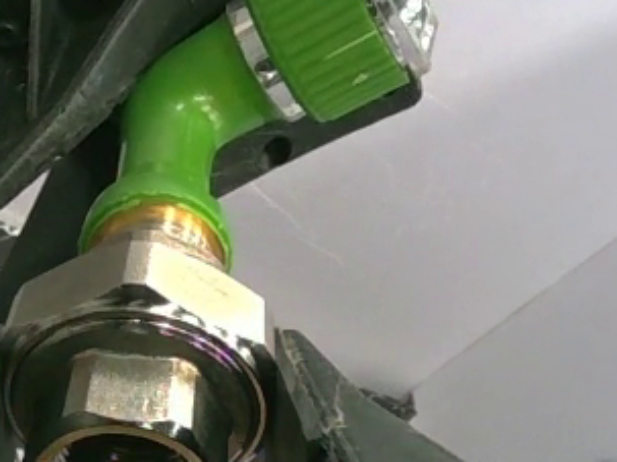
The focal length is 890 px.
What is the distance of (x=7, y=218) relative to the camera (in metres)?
0.82

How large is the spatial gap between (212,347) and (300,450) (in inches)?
0.87

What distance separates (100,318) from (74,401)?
0.039 ft

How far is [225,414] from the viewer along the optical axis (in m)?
0.12

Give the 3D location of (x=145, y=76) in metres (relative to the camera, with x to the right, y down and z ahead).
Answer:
(-0.036, -0.034, 0.193)

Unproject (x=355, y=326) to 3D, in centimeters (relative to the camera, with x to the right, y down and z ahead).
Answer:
(5.1, 11.2, 104.9)

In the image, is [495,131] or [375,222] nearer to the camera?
[495,131]

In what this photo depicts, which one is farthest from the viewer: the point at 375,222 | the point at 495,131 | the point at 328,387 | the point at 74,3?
the point at 375,222

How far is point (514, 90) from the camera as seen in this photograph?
85.4cm

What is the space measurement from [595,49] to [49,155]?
0.74m

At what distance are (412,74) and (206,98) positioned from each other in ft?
0.14

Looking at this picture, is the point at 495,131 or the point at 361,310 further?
the point at 361,310

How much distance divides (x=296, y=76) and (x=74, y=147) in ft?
0.16

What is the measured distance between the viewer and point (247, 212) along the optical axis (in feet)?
3.01

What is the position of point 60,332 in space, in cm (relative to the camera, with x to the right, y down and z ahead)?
(-3.4, 1.4, 11.8)

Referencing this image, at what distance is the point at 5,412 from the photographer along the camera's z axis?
0.12 m

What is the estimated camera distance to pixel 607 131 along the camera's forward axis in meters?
0.90

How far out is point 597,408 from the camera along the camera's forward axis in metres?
0.92

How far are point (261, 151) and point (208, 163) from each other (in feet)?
0.15

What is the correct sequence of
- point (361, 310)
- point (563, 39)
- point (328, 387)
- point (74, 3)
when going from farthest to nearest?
point (361, 310), point (563, 39), point (74, 3), point (328, 387)

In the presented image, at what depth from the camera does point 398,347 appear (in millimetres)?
1082

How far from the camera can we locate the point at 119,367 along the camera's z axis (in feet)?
0.38

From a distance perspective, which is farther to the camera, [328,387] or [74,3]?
[74,3]
